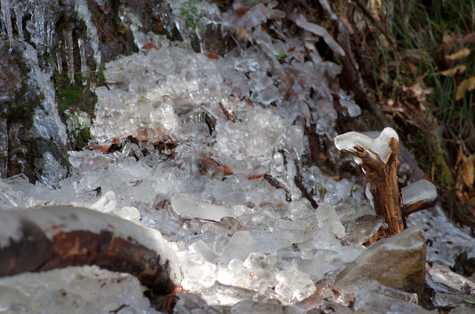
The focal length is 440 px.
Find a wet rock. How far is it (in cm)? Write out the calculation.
Location: (387, 264)
Edge pixels: (333, 288), (424, 248)
Size in pixels = √((424 - 333)² + (288 - 248)²) = 99 px
Physical size ≈ 15.9 cm
Depth = focal length × physical size / size in pixels = 440 × 15.9 / 99 = 70.7 cm
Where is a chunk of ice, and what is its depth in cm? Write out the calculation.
Location: (199, 208)
Edge pixels: (171, 202), (234, 215)
Size in pixels = √((234 - 171)² + (215 - 202)²) = 64 px
Physical size ≈ 13.0 cm
Depth = focal length × physical size / size in pixels = 440 × 13.0 / 64 = 89.4 cm
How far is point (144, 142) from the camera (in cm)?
117.2
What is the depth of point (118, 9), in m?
1.352
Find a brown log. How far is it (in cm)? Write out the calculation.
Location: (384, 185)
Edge pixels: (361, 147), (396, 232)
Size in pixels = √((396 - 361)² + (232 - 147)²) = 92 px
Physical size ≈ 17.9 cm
Depth = focal length × physical size / size in pixels = 440 × 17.9 / 92 = 85.6 cm
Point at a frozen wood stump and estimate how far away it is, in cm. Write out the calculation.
Location: (387, 178)
Edge pixels: (356, 132), (410, 213)
Size in pixels = √((410 - 356)² + (213 - 132)²) = 97 px
Physical size ≈ 18.8 cm
Depth = focal length × physical size / size in pixels = 440 × 18.8 / 97 = 85.3 cm
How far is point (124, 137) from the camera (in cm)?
115.9
